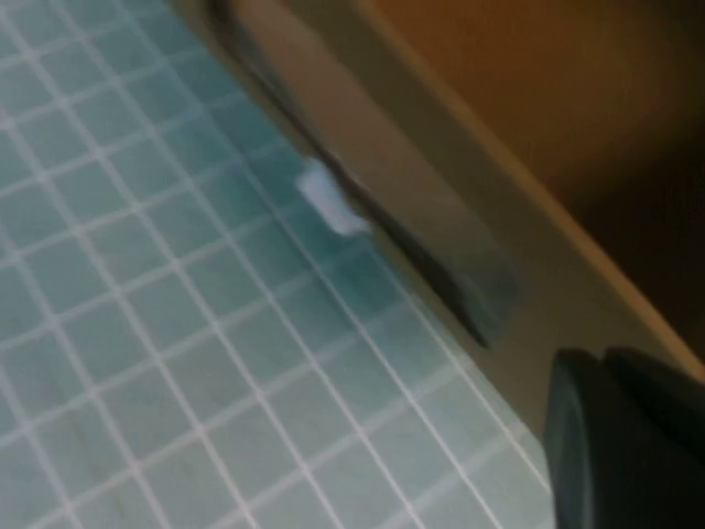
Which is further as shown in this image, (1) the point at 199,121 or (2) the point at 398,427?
(1) the point at 199,121

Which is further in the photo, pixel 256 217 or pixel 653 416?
pixel 256 217

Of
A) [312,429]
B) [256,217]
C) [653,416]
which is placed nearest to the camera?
[653,416]

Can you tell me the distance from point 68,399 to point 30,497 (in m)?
0.055

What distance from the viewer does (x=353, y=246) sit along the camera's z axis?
463 millimetres

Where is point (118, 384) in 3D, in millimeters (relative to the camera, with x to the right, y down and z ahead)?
(-131, 65, 390)

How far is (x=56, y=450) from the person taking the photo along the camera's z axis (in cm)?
36.8

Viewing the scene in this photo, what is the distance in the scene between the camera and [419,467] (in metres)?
0.398

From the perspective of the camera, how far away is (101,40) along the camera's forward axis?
1.671 ft

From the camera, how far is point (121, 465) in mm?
370

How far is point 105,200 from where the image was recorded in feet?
1.463

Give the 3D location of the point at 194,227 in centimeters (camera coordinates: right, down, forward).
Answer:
(-10.0, -3.0, 44.8)

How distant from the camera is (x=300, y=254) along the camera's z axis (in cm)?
45.2

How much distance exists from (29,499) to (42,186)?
200 millimetres

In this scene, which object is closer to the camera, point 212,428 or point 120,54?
point 212,428

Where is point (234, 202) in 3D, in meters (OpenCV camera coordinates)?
(-0.076, -0.049, 0.462)

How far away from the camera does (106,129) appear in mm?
472

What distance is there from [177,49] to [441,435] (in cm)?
34.9

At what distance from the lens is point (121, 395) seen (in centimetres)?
38.8

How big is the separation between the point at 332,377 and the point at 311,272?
2.93 inches

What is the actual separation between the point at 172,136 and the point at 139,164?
3.4 cm

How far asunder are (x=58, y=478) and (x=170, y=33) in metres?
0.341

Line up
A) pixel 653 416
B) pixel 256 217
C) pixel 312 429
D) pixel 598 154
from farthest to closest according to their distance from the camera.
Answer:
pixel 256 217 > pixel 312 429 > pixel 598 154 > pixel 653 416
